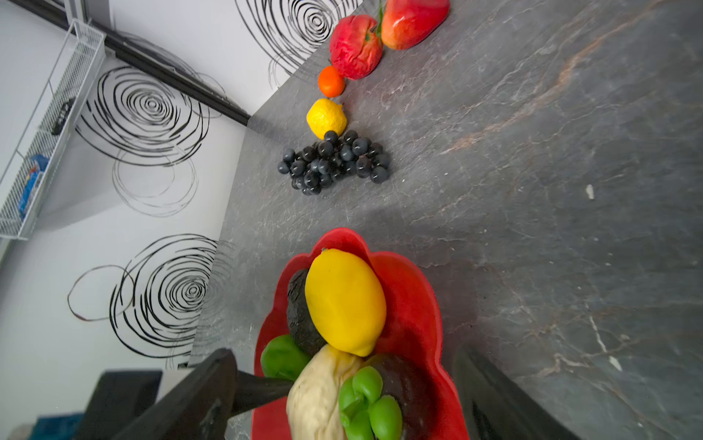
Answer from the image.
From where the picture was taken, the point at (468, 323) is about 0.18 meters away.
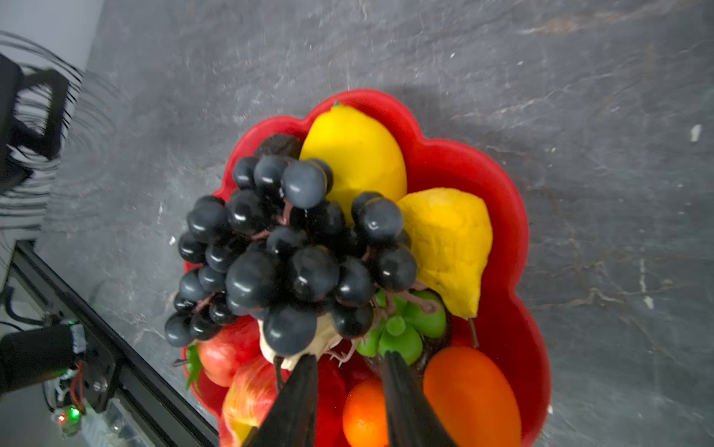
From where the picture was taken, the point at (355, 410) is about 0.14 meters away.
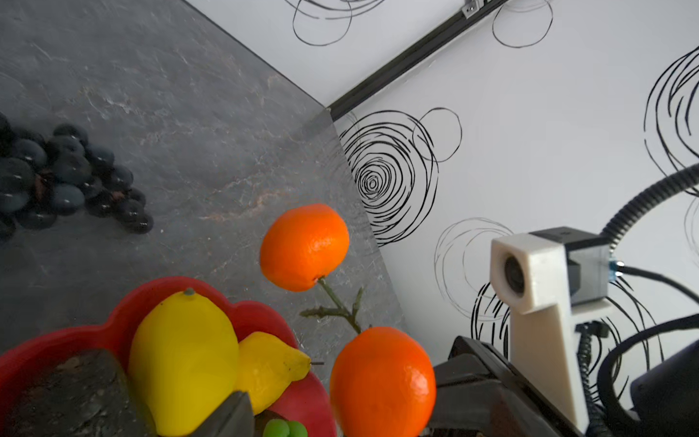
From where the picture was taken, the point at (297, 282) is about 0.16 meters away.
